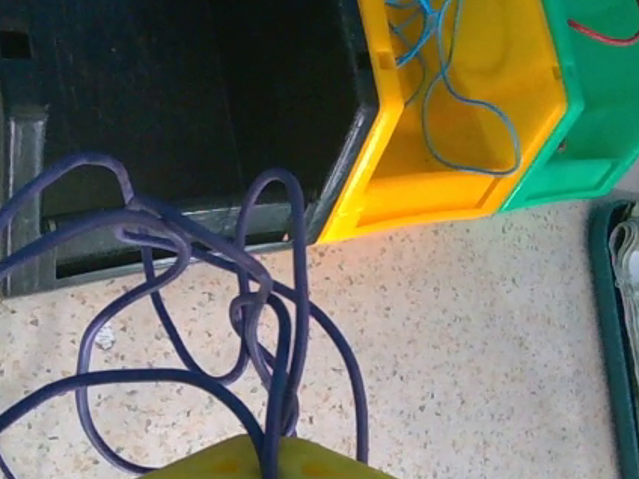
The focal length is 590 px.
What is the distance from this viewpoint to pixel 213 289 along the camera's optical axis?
0.240 metres

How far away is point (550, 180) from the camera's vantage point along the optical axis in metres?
0.337

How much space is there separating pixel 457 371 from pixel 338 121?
0.178 meters

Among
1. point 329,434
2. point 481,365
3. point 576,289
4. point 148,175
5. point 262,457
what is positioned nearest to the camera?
point 262,457

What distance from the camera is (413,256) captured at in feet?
1.043

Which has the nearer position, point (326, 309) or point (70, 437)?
point (70, 437)

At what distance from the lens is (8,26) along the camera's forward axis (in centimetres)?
12.9

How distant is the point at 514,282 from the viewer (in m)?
0.371

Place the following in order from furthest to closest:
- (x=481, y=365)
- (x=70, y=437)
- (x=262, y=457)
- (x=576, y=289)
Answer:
(x=576, y=289) → (x=481, y=365) → (x=70, y=437) → (x=262, y=457)

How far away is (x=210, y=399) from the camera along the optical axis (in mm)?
231

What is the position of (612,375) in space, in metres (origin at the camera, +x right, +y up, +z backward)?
(0.200, -0.094, -0.420)

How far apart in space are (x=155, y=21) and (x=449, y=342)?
0.718 feet

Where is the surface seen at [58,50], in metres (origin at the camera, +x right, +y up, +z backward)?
(-0.098, 0.071, -0.211)

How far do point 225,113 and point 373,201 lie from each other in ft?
0.242

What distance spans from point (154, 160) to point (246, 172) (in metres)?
0.041

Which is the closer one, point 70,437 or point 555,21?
point 70,437

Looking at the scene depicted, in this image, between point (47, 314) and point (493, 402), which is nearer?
point (47, 314)

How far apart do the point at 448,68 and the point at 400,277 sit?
4.39 inches

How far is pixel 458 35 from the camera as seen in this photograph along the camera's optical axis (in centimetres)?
30.9

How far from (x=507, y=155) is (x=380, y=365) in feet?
0.390

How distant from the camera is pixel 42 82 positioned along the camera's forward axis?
0.206 metres

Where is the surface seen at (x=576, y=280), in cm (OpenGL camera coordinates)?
(17.3, -2.8, -41.4)

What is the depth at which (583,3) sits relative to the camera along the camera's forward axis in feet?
1.234
